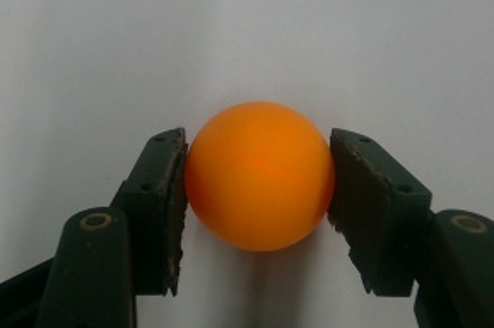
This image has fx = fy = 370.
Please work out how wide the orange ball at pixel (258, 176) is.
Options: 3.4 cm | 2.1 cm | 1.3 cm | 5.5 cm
3.4 cm

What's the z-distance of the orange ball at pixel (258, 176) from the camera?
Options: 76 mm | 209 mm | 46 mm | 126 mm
76 mm

